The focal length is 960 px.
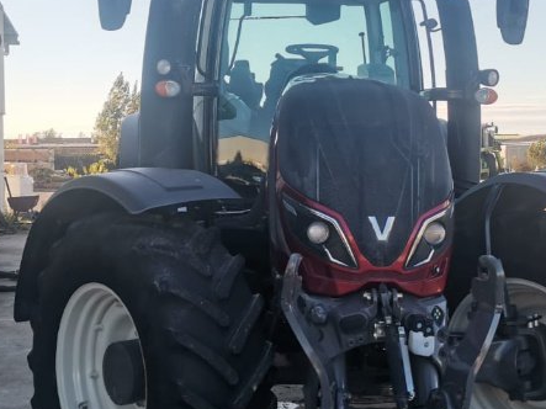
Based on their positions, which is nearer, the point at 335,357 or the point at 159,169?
the point at 335,357

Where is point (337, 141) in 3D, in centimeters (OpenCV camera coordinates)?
(26, -26, 386)

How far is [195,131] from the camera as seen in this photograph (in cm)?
509

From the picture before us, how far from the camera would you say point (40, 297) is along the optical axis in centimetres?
436

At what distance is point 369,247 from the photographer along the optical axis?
3.68 meters

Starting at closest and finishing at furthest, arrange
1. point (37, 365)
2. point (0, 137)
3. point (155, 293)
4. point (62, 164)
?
point (155, 293) < point (37, 365) < point (0, 137) < point (62, 164)

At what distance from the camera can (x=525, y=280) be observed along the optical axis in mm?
4084

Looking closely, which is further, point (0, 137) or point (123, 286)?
point (0, 137)

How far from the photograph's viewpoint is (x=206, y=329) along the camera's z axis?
356cm

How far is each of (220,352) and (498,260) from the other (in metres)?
1.17

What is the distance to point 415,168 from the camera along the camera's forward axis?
3.87 meters

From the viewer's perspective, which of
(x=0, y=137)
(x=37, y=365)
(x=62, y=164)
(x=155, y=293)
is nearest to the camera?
(x=155, y=293)

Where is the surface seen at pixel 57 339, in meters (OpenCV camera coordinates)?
(-0.96, 0.60, 4.29)

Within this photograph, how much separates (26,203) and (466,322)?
53.9 ft

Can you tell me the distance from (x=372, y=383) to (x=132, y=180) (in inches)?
52.0

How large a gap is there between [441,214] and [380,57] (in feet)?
5.42

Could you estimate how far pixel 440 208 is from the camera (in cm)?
388

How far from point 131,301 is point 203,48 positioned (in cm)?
186

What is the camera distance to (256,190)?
4.86 metres

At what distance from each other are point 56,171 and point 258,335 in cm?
4268

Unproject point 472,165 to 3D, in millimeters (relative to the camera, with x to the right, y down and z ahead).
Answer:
(1141, -223, 5454)

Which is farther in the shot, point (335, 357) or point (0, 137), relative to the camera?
point (0, 137)

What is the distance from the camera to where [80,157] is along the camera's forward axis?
55.0 meters
